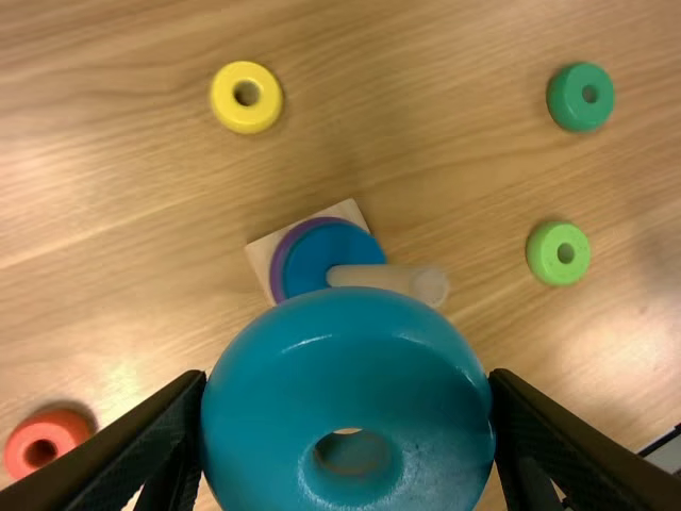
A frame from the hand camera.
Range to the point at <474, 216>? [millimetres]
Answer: Its depth is about 339 millimetres.
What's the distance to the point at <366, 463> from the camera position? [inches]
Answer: Roughly 3 inches from the viewpoint.
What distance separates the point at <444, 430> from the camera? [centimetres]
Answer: Estimated at 8 centimetres.
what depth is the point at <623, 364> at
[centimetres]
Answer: It's 37 centimetres away.
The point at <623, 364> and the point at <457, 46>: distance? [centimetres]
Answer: Approximately 32 centimetres.
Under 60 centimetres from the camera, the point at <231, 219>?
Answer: yep
